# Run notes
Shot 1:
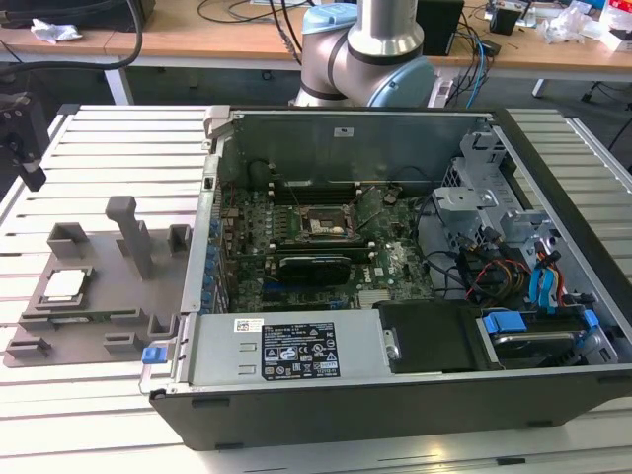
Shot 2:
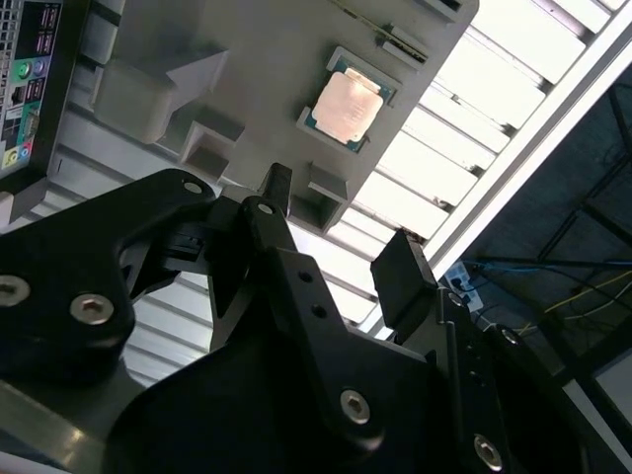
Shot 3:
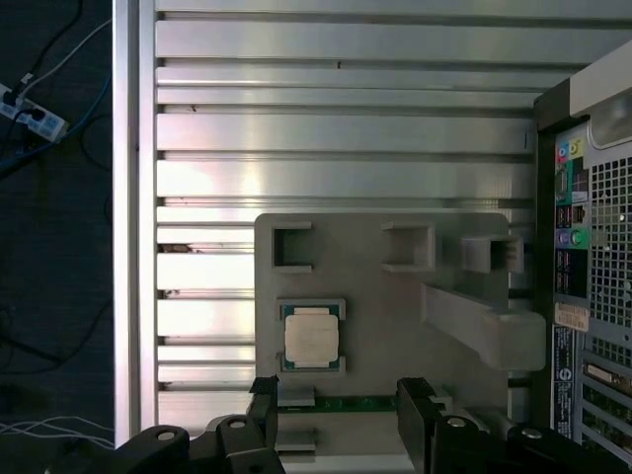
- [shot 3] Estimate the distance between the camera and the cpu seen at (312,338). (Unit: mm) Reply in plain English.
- The cpu seen at (312,338) sits about 312 mm away.
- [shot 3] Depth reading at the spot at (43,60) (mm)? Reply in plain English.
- Somewhere near 1104 mm.
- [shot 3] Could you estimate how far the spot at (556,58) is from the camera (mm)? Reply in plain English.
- I'd estimate 334 mm.
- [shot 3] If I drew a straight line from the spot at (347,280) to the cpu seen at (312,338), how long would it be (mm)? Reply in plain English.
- 56 mm
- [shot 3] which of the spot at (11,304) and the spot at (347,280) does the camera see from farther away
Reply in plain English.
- The spot at (11,304) lies farther out.
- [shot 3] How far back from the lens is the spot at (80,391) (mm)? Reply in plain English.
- About 1125 mm.
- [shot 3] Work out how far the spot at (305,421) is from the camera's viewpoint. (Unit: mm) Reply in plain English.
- It's 327 mm away.
